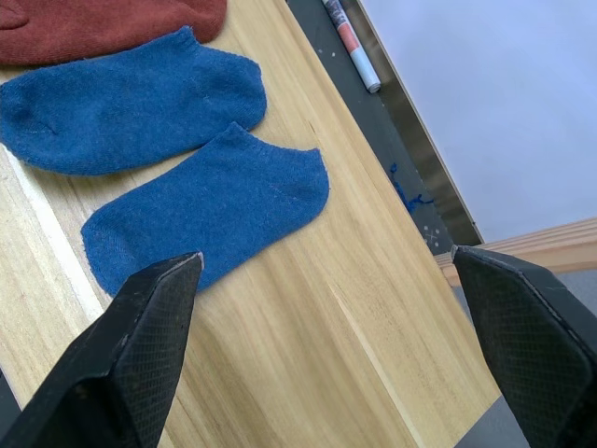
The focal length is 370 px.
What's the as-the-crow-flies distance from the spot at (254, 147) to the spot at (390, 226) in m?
Approximately 0.127 metres

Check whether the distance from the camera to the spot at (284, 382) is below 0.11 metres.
No

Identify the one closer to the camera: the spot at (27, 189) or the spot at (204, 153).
The spot at (27, 189)

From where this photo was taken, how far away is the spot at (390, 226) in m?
Approximately 0.302 metres

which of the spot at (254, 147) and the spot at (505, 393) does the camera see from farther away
The spot at (254, 147)

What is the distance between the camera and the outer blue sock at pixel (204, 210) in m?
Approximately 0.235 metres

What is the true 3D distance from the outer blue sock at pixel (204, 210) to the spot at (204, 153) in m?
Approximately 0.042 metres

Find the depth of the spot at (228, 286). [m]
Approximately 0.236 metres

